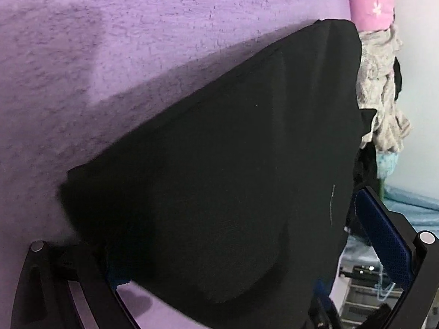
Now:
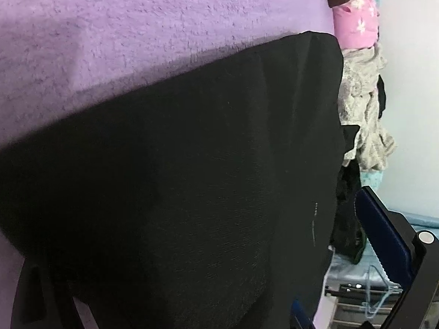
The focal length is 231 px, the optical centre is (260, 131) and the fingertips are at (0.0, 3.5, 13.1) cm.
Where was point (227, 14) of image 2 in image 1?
[252, 9]
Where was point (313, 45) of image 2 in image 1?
[332, 32]
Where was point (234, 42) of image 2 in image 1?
[259, 36]
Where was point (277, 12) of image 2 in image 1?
[296, 0]
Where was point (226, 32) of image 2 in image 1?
[252, 27]
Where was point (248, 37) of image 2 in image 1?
[272, 29]
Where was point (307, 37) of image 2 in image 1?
[326, 25]
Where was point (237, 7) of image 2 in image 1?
[260, 1]
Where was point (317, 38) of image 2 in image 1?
[335, 26]
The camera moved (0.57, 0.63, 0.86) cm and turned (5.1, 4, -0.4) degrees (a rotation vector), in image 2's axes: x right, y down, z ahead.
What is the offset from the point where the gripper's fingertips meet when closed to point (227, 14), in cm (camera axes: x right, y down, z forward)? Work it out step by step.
Same point in image 1: (252, 9)
Lens distortion: too large to triangulate
Estimated depth ~ 12.6 cm
Right of the camera ~ -2.0 cm
Down from the camera ~ -7.0 cm
From the fingertips = (right, down, depth) - fingertips = (-2.0, -7.0, 12.6) - (0.0, 3.5, 13.1) = (-2.0, -10.5, -0.5) cm
Between the fingers? no
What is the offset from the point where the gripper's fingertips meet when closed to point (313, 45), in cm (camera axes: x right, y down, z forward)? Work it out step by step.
Same point in image 1: (332, 32)
Lens distortion: too large to triangulate
Estimated depth ~ 22.4 cm
Right of the camera ~ 5.5 cm
Down from the camera ~ -8.9 cm
From the fingertips = (right, down, depth) - fingertips = (5.5, -8.9, 22.4) - (0.0, 3.5, 13.1) = (5.5, -12.4, 9.3) cm
Between the fingers? no
